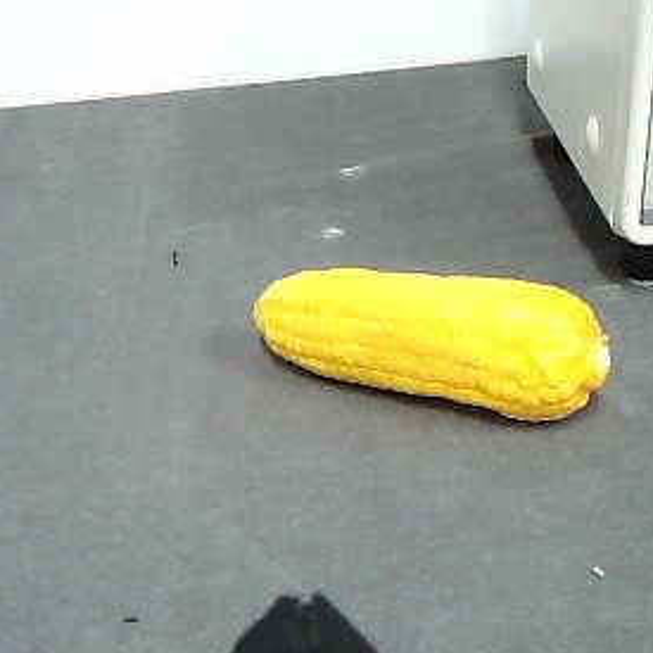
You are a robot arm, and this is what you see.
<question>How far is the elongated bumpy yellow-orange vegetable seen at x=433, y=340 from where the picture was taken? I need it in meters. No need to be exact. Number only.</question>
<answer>0.36</answer>
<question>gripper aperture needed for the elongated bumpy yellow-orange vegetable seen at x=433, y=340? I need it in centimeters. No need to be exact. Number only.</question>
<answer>4</answer>
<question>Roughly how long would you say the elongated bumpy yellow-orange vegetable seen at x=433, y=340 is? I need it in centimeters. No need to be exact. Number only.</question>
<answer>13</answer>
